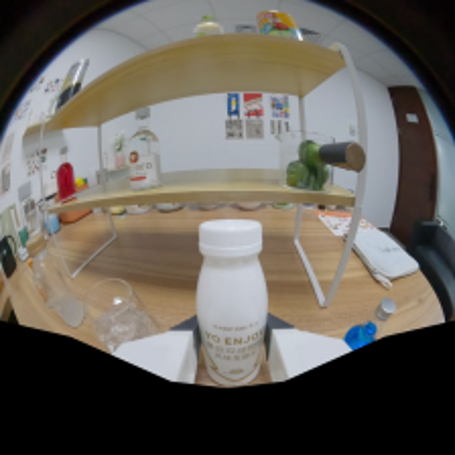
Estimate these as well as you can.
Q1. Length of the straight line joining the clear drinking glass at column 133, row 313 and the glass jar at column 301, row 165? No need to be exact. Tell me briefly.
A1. Around 206 millimeters.

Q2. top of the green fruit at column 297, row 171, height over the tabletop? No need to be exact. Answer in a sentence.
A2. It reaches 185 millimeters.

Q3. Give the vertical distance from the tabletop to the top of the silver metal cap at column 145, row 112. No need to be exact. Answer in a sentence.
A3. It reaches 256 millimeters.

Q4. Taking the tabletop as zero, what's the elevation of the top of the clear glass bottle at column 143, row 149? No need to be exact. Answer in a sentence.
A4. It reaches 248 millimeters.

